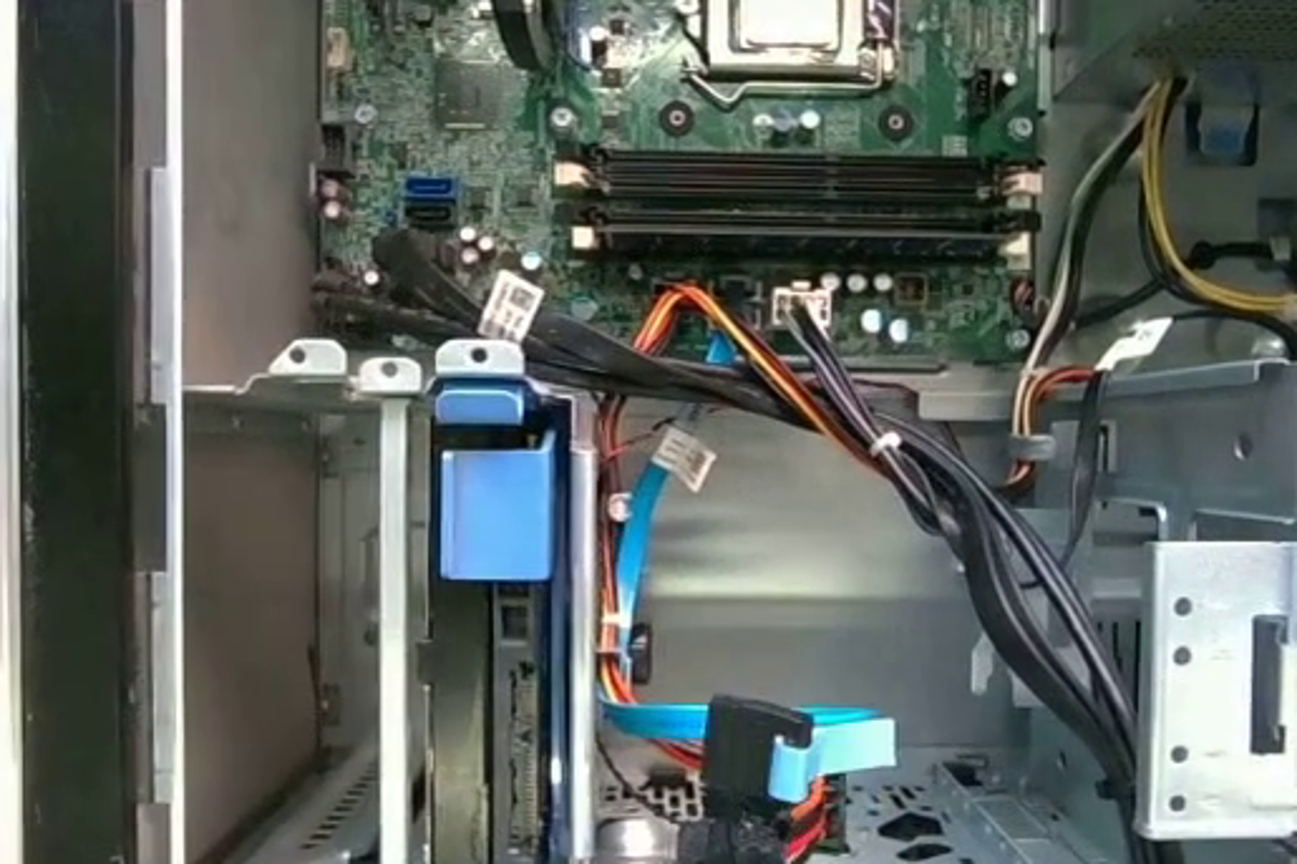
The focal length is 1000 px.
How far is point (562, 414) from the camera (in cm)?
21.4
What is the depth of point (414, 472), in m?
0.21
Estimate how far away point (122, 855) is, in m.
0.18
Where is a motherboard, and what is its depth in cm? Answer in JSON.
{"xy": [746, 76], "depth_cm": 33.7}
